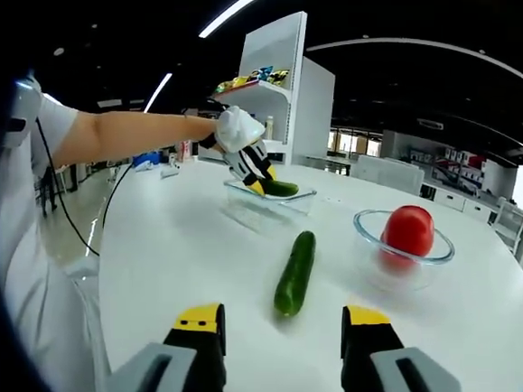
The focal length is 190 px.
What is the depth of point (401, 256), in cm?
18.2
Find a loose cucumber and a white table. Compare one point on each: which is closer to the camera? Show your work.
Loose cucumber: at (294, 272), depth ≈ 20.1 cm
White table: at (185, 260), depth ≈ 23.6 cm
Compare the depths: 20.1 < 23.6
Closer to the camera: loose cucumber
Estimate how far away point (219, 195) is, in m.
0.528
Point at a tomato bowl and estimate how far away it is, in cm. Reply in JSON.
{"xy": [375, 242], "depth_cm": 20.6}
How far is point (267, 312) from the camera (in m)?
0.175
